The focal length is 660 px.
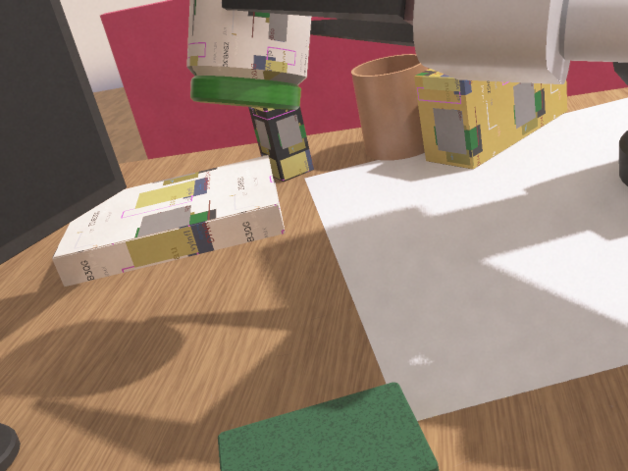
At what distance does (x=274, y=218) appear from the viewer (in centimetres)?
59.4

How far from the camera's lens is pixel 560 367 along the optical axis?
0.372 meters

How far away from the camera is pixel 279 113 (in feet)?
2.263

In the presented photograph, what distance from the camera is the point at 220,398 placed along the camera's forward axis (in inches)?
16.13

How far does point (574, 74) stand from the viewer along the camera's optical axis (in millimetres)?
1039

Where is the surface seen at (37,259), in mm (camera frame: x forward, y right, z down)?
(666, -278, 24)

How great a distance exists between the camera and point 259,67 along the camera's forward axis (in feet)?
1.227

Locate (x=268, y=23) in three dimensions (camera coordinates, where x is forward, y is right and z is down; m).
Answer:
(0.371, -0.026, -0.119)

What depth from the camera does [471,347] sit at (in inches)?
15.88

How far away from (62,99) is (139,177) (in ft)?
1.117

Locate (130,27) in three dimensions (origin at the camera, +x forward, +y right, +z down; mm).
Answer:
(1111, -307, -348)

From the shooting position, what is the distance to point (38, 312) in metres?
0.563

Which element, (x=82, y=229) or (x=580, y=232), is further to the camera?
(x=82, y=229)

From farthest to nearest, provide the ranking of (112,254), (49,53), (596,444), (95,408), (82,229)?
(82,229) > (112,254) > (49,53) > (95,408) > (596,444)

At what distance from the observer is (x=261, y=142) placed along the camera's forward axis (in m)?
0.727

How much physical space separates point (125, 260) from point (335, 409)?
327mm

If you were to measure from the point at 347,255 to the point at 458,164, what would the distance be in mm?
183

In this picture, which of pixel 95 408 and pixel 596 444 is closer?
pixel 596 444

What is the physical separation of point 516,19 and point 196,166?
592 mm

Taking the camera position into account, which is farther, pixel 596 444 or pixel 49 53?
pixel 49 53

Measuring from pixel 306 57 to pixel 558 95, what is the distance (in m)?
0.412

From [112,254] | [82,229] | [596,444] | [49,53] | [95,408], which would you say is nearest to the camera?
[596,444]

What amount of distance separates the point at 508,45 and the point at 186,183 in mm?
452
